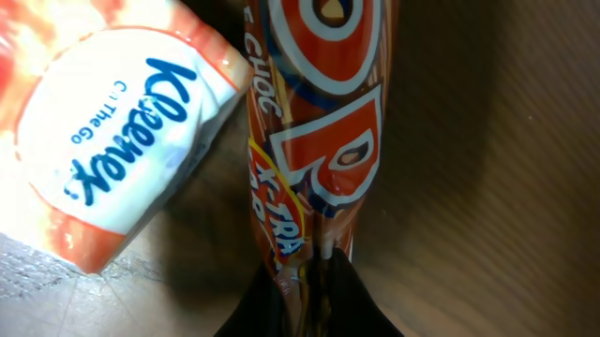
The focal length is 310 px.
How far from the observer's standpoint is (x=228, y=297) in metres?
0.10

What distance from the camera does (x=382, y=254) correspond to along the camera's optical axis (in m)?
0.11

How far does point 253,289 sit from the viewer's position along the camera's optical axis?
0.227 ft

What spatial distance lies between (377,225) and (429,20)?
2.78 inches

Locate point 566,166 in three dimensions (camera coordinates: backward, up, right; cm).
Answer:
(-13.2, 0.0, 11.8)

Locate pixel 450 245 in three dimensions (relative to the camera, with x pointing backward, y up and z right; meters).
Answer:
(-0.122, -0.032, 0.062)

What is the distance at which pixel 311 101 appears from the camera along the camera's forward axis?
62 mm

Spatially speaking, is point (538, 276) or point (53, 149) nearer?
point (53, 149)

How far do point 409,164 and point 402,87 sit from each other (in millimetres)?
27

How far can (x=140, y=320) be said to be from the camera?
9.2cm

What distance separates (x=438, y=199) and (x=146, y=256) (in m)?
0.10

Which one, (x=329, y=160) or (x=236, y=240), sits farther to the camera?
(x=236, y=240)

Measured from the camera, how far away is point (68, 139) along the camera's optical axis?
5.7cm

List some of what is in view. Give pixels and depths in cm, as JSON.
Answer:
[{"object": "snack wrapper", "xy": [314, 140], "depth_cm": 6.4}, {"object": "tissue pack", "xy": [113, 140], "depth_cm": 5.8}]

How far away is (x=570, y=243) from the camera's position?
0.475 feet

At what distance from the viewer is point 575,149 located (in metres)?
0.13

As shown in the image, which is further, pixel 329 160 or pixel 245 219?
pixel 245 219

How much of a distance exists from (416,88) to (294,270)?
0.234 ft
